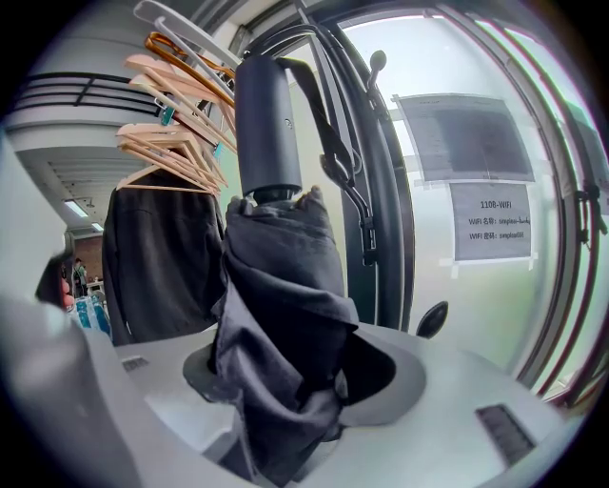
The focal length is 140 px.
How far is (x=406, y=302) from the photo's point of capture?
350mm

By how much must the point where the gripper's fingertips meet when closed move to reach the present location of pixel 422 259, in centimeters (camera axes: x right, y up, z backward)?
(33.5, 1.8, -22.7)

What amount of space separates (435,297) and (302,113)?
0.83 metres

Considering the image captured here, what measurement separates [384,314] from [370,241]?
0.239ft

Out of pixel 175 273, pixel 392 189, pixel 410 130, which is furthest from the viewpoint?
pixel 175 273

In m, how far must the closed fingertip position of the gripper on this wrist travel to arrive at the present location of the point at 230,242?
0.07

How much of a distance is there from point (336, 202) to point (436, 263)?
0.35 m

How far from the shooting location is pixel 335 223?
0.47m

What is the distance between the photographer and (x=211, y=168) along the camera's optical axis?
0.43 metres

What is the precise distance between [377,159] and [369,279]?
0.31m

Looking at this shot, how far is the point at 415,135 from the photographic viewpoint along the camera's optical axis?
0.957ft

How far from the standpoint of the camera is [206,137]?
1.096 feet

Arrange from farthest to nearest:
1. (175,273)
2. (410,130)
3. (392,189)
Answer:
(175,273) → (410,130) → (392,189)

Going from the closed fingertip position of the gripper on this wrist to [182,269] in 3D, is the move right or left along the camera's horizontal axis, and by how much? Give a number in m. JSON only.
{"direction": "left", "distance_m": 0.487}

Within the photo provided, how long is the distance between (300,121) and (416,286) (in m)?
0.74

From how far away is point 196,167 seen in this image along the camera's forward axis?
1.330ft

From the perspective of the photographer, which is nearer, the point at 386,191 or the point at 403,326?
the point at 386,191

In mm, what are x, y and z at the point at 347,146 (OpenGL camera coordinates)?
(112, 260, -320)

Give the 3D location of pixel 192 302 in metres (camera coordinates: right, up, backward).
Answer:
(-0.474, -0.235, -0.499)

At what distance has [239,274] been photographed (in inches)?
3.20

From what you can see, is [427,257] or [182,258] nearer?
[427,257]

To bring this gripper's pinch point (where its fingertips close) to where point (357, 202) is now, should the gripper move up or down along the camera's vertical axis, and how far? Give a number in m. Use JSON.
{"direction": "up", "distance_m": 0.093}

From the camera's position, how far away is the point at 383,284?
0.368 feet

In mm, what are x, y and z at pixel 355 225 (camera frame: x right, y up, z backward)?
(129, 55, -352)

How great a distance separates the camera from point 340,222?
0.46m

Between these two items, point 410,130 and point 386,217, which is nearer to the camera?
point 386,217

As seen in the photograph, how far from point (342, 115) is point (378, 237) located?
41.5 cm
